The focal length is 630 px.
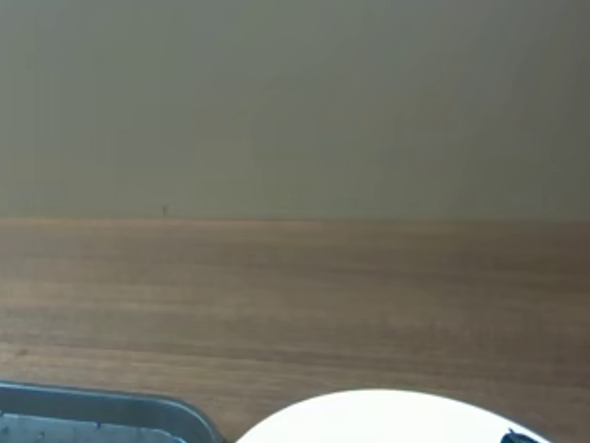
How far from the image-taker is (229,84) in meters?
0.59

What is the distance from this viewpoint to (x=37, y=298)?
1.632ft

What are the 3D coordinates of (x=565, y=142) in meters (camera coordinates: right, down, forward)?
(0.235, -0.070, 0.606)

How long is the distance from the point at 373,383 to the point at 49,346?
22.8 centimetres

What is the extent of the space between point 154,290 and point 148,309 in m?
0.03

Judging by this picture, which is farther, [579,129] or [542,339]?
[579,129]

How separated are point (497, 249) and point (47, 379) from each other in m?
0.39

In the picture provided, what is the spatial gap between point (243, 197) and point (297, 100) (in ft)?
0.36

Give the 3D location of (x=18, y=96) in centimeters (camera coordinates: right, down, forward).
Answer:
(-27.5, -12.6, 59.3)

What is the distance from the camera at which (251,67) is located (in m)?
0.58

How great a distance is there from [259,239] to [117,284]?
0.14 metres

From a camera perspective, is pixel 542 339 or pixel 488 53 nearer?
pixel 542 339

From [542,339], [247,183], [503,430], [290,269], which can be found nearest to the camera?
[503,430]

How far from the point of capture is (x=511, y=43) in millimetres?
571

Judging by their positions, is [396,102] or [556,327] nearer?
[556,327]

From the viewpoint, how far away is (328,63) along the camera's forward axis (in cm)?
57.8

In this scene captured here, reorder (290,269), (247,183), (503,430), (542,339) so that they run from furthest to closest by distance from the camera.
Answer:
(247,183), (290,269), (542,339), (503,430)

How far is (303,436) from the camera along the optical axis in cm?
32.9

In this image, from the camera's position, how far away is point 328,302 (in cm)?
50.1

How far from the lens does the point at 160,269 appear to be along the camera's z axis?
54.7 centimetres

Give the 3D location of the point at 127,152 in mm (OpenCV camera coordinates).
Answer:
(-169, -69, 616)

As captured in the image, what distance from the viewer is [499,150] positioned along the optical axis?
61.0cm

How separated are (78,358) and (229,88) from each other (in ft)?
0.95
